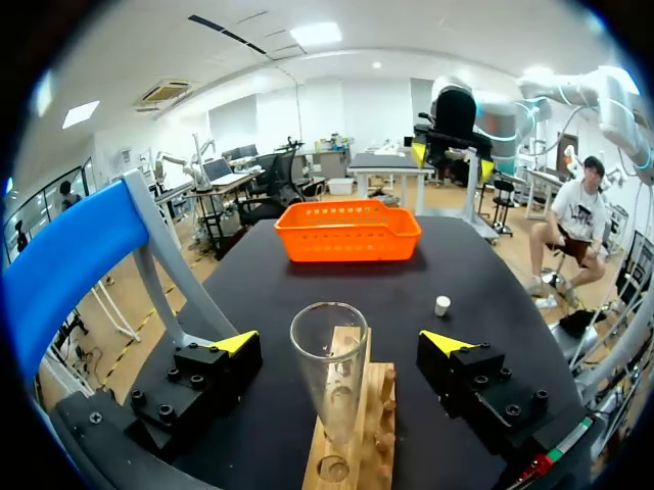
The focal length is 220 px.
- Looking at this photo, is the rack at x=379, y=428 farther from the camera than pixel x=165, y=276?
- nope
- What distance is pixel x=523, y=230 from the camera at? Round it.
- 84 in
- the depth at pixel x=424, y=284? Round it.
- 15 in
